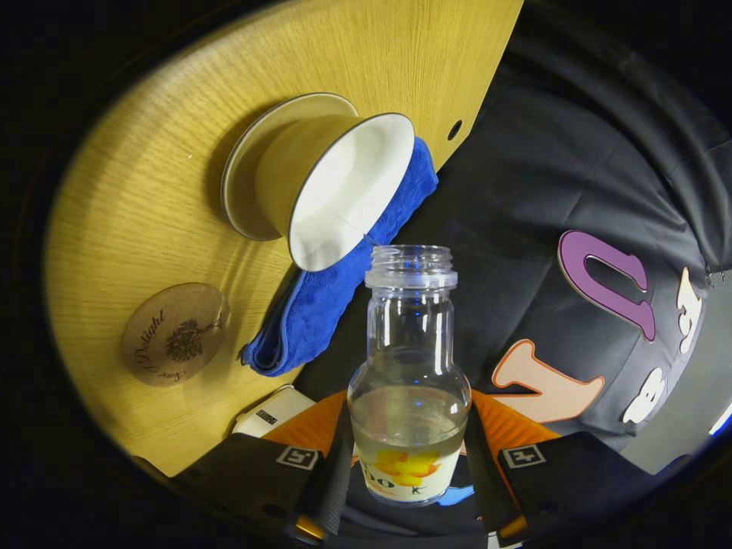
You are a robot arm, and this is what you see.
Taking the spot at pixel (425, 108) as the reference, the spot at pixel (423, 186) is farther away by 0.103 meters.
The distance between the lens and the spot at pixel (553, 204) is 0.402 meters.
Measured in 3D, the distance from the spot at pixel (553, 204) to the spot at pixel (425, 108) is 0.377 meters.
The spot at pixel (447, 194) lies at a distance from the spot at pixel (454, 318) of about 0.314 meters.
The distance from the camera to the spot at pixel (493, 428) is 0.073 meters.
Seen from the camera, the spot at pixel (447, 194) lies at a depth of 0.506 meters.
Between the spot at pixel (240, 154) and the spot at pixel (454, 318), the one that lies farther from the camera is the spot at pixel (454, 318).
